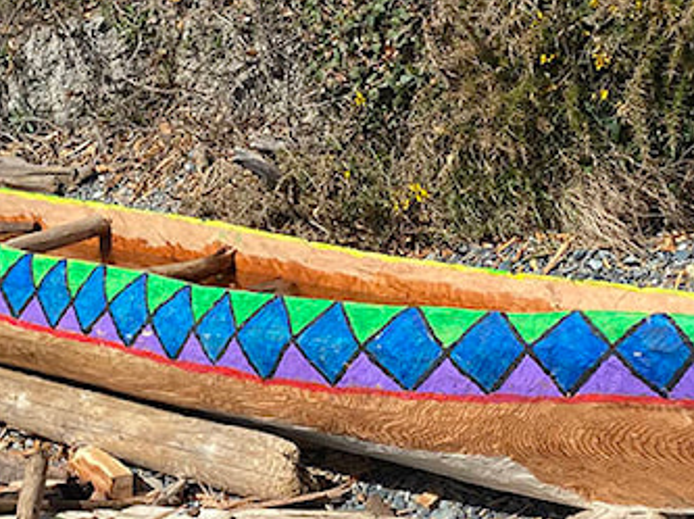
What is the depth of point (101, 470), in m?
4.242
